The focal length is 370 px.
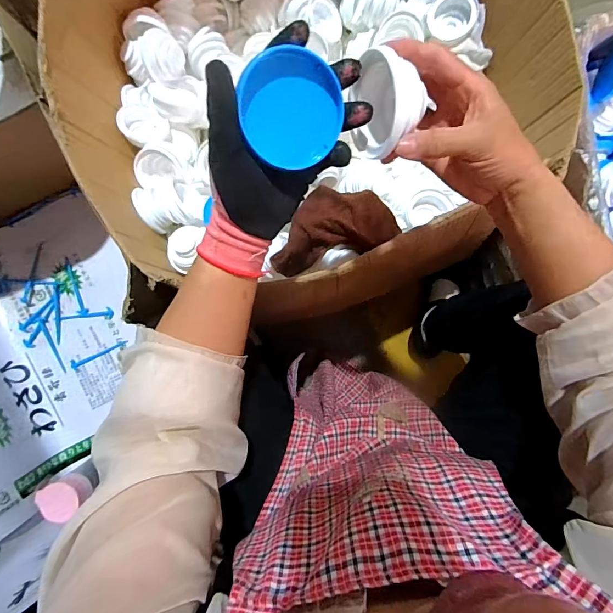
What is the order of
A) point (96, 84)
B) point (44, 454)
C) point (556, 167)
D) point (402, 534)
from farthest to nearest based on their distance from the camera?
point (44, 454), point (96, 84), point (556, 167), point (402, 534)

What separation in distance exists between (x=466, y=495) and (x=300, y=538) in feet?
0.433

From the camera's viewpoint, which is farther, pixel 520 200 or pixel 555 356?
pixel 555 356

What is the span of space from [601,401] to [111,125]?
69.5 centimetres

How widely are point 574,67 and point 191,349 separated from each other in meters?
0.565

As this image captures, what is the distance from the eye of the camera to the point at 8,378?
774 mm

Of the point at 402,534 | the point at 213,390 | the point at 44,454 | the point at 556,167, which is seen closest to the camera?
the point at 402,534

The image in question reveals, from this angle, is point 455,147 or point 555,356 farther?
point 555,356

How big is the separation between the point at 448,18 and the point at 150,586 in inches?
31.48

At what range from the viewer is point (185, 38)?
0.634 meters

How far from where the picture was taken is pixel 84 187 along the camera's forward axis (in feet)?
1.499

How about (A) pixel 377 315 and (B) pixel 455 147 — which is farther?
(A) pixel 377 315

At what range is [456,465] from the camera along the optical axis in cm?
33.0

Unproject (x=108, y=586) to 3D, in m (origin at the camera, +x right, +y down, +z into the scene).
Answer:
(-0.115, 0.163, 0.217)

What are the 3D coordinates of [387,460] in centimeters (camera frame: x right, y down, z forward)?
(7.6, 14.4, 34.8)

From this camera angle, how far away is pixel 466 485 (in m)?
0.300

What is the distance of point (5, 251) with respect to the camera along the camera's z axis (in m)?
0.826

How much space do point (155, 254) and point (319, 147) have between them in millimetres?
307

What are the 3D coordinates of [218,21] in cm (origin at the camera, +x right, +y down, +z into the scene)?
(-15.4, -50.2, 66.7)

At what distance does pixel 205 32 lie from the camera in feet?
2.109

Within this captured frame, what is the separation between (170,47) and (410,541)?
71.2 centimetres

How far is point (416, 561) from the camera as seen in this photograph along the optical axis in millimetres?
224

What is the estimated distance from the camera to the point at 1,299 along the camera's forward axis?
0.803 m
